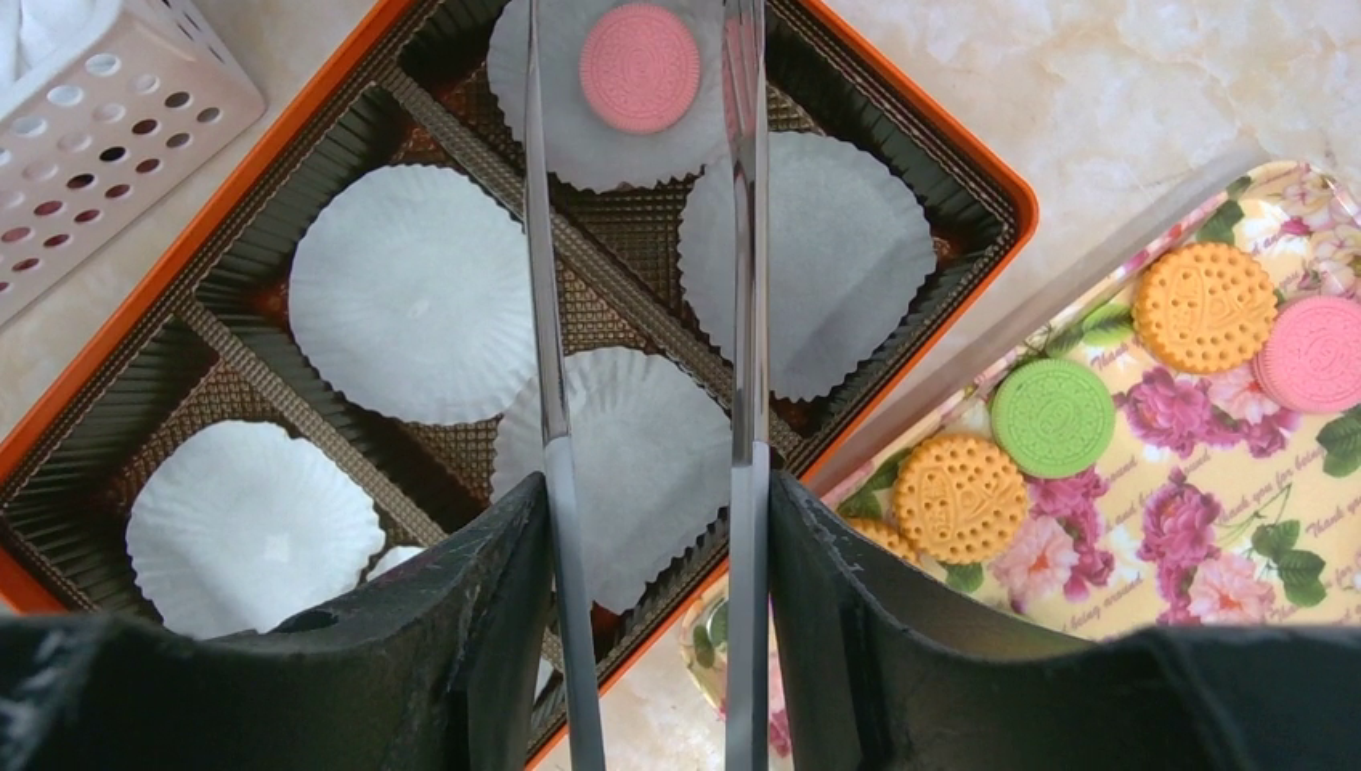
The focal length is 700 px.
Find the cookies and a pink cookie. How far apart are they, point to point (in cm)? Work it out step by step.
Cookies: at (1052, 415), depth: about 25.8 cm
Pink cookie: at (639, 65), depth: about 25.6 cm
Gap across the image: about 20.1 cm
Depth gap = 25.8 - 25.6 = 0.2 cm
Straight-line distance = sqrt(gap across the image^2 + depth gap^2) = sqrt(20.1^2 + 0.2^2) = 20.1 cm
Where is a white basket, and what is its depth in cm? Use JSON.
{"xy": [97, 145], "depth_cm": 23.0}
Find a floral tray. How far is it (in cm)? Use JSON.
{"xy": [1236, 482], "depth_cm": 26.4}
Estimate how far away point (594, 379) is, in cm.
26.1
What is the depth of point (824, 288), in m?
0.265
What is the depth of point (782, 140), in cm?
25.4
